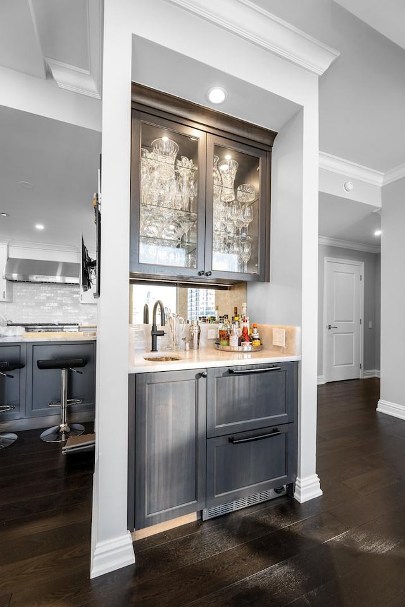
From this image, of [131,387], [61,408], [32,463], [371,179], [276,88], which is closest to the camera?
[131,387]

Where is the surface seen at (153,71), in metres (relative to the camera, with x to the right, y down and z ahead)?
(-0.28, -1.31, 1.65)

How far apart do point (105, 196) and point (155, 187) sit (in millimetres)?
621

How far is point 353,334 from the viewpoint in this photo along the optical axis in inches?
208

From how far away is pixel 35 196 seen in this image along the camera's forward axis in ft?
12.2

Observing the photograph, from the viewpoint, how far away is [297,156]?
1.97 metres

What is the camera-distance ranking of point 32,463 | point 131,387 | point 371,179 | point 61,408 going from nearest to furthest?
1. point 131,387
2. point 32,463
3. point 61,408
4. point 371,179

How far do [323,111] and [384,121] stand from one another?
0.63m

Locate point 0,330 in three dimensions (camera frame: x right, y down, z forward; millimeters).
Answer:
(-2491, 331, 3600)

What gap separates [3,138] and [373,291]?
592 cm

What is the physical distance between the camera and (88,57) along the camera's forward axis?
6.48 feet

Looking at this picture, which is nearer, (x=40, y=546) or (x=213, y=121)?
(x=40, y=546)

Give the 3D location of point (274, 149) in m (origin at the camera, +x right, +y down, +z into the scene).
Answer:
(0.54, -1.16, 2.19)

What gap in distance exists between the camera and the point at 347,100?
238cm

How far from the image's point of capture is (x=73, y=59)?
6.58 feet

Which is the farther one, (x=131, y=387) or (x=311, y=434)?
(x=311, y=434)

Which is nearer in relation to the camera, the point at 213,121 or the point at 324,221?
the point at 213,121

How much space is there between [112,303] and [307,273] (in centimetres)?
125

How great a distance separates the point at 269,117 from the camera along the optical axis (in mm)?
2012

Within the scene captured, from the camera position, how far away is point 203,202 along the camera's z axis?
195cm

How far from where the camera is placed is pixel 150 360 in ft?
6.61

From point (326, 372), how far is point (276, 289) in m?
3.48

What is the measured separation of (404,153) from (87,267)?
3498 millimetres
